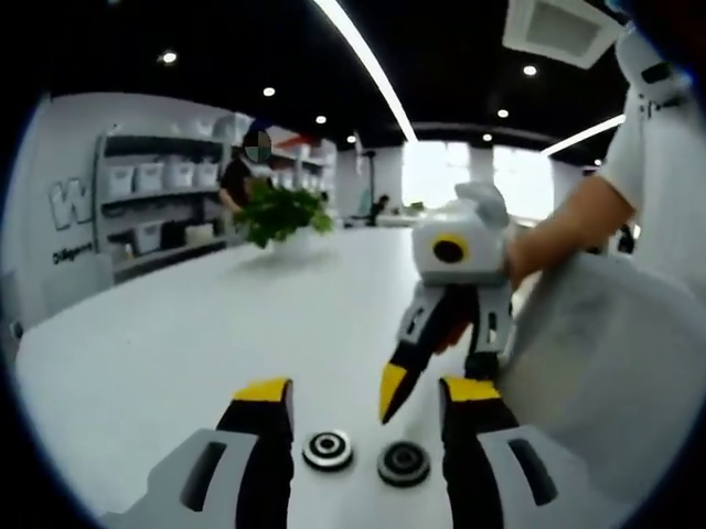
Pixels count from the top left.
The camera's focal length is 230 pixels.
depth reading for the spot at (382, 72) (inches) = 76.9
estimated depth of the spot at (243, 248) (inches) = 45.3
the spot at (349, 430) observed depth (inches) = 7.6
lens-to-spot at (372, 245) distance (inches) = 44.7
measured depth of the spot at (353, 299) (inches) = 20.3
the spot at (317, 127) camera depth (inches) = 160.9
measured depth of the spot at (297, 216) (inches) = 30.1
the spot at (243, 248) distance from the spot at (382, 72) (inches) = 96.4
